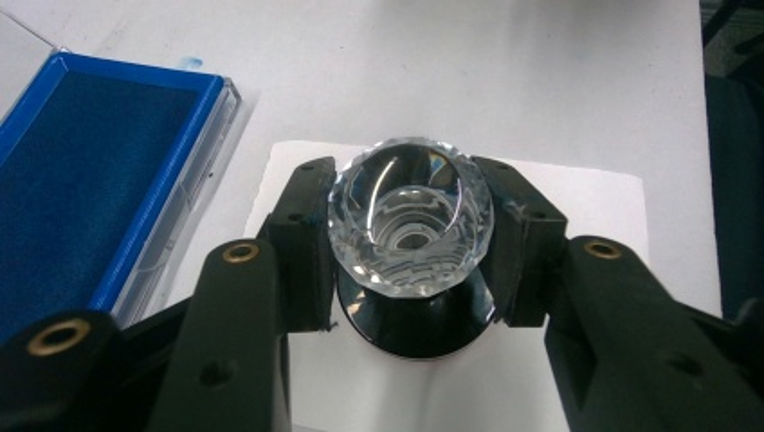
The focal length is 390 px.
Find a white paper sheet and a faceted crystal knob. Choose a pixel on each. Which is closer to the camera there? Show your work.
White paper sheet: at (361, 391), depth ~ 12.5 cm
Faceted crystal knob: at (409, 198), depth ~ 9.9 cm
Compare the depths: 9.9 < 12.5
Closer: faceted crystal knob
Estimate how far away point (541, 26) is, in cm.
17.9
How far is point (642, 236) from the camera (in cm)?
13.7
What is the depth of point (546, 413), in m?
0.119
